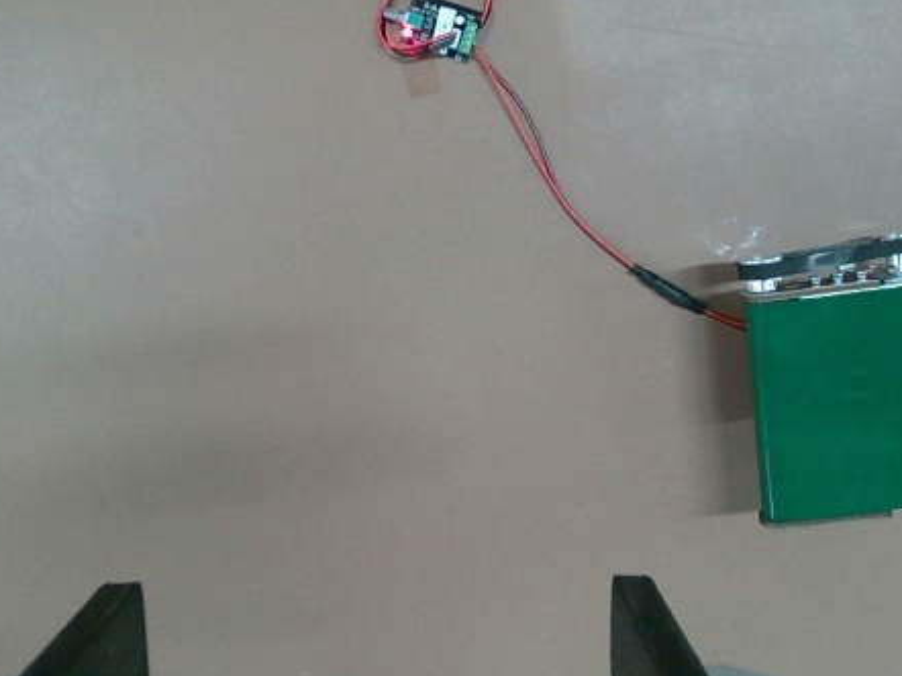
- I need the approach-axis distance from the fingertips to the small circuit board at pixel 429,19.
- About 39.2cm along the axis.
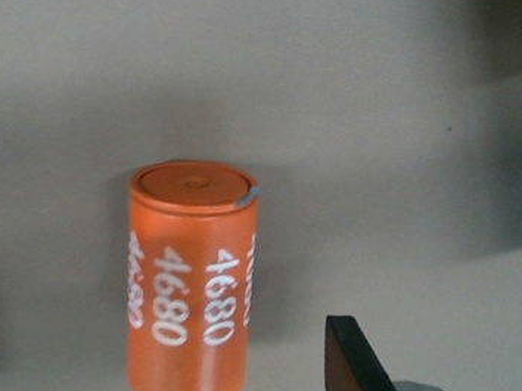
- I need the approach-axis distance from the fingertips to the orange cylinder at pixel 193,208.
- About 1.6cm along the axis.
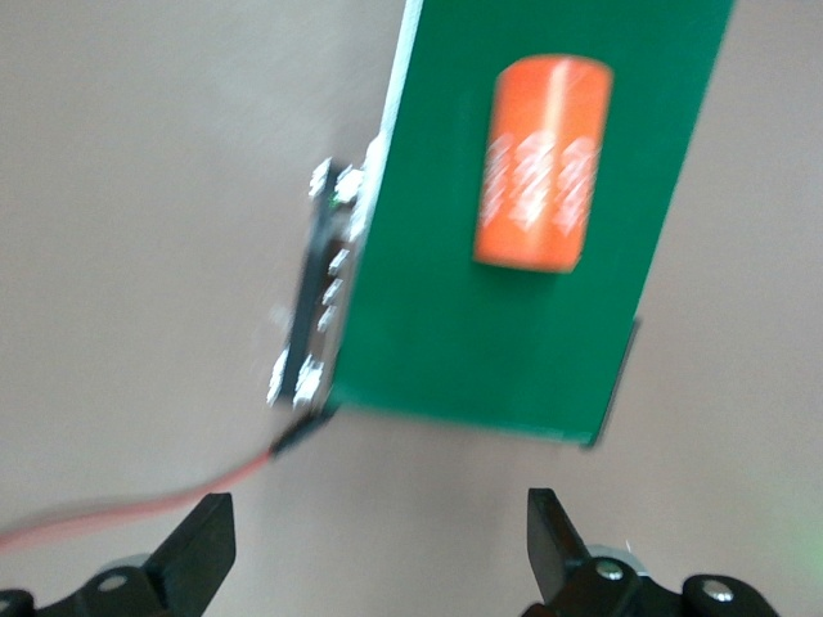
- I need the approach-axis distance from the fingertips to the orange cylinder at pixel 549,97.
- About 5.2cm along the axis.
